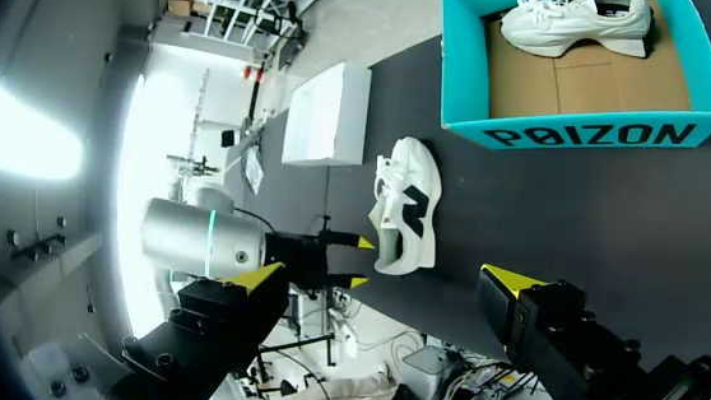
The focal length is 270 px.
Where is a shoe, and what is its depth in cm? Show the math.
Pixel: (409, 182)
Endpoints: (398, 274), (411, 138)
Size in pixels = √((411 - 398)² + (274 - 138)²) = 137 px
Actual size ≈ 28.1 cm
Distance from the camera = focal length × actual size / size in pixels = 270 × 28.1 / 137 = 55.4 cm
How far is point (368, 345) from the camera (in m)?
1.764
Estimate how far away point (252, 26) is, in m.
3.687
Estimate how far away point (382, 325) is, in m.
1.682
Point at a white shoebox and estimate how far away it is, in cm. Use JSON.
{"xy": [326, 119], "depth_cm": 92.6}
